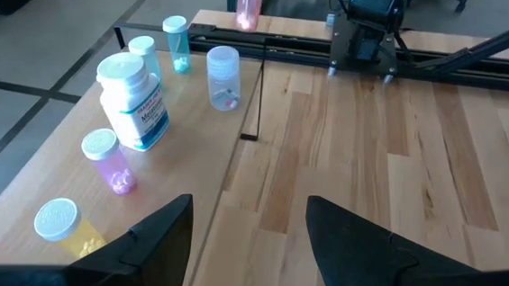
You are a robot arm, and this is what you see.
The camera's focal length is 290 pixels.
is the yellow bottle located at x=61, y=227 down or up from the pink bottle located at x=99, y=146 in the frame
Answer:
Down.
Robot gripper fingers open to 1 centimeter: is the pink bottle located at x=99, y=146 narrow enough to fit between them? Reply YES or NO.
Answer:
NO.
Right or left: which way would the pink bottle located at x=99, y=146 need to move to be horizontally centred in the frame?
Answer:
Right.
